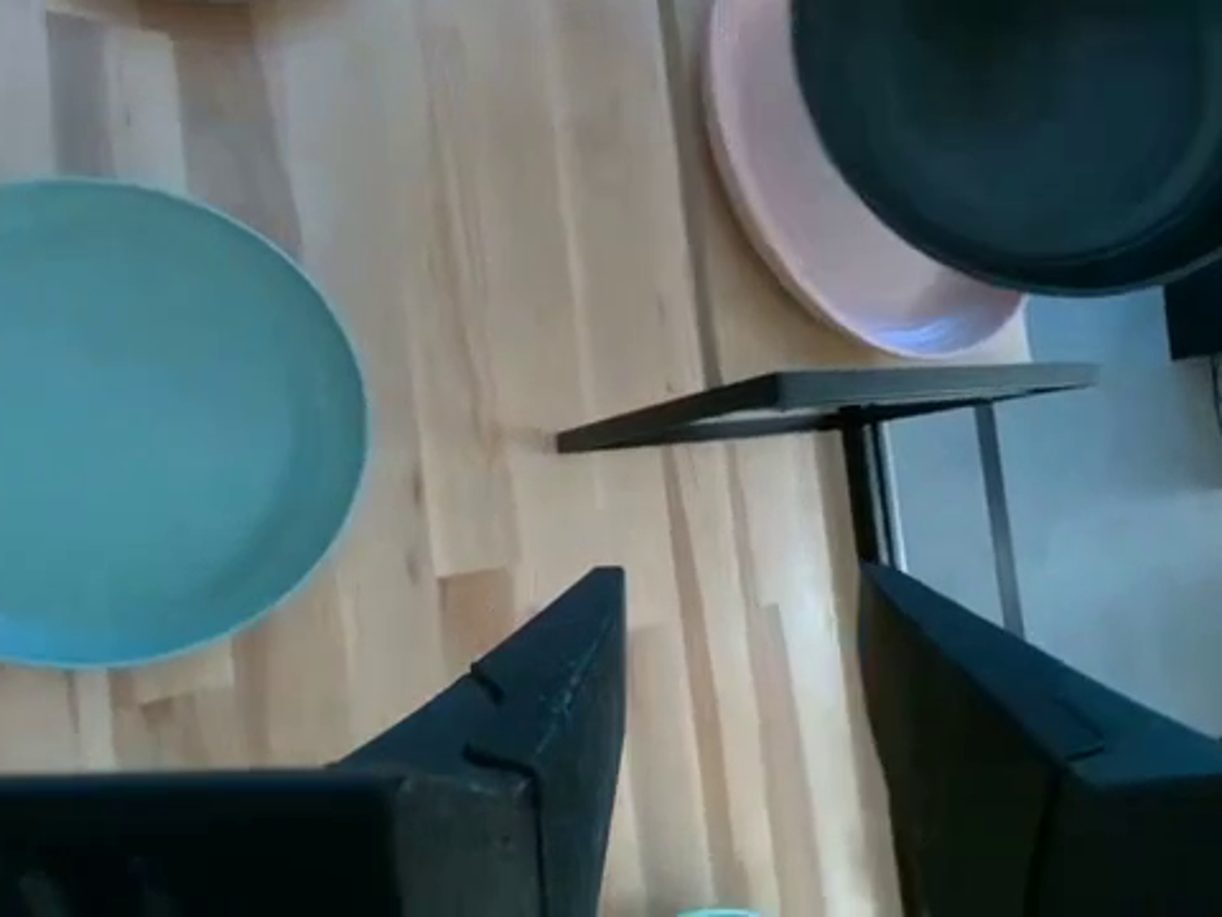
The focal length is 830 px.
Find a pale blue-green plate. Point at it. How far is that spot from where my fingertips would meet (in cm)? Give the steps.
Where the fingertips would meet: pixel (750, 599), depth ≈ 10.9 cm
Pale blue-green plate: pixel (105, 419), depth ≈ 32.4 cm
Forward = object depth − fingertip depth = 32.4 − 10.9 = 21.5 cm
Right of the fingertips ≈ -23.4 cm
Down from the fingertips ≈ -3.4 cm
Total distance = √(forward² + right² + down²) = √(21.5² + (-23.4)² + (-3.4)²) = 32.0 cm
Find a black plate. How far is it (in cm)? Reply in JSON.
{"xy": [1067, 138], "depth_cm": 31.3}
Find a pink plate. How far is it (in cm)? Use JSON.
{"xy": [920, 309], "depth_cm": 36.6}
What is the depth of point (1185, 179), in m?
0.309
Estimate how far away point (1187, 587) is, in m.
2.355
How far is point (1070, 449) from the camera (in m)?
2.111
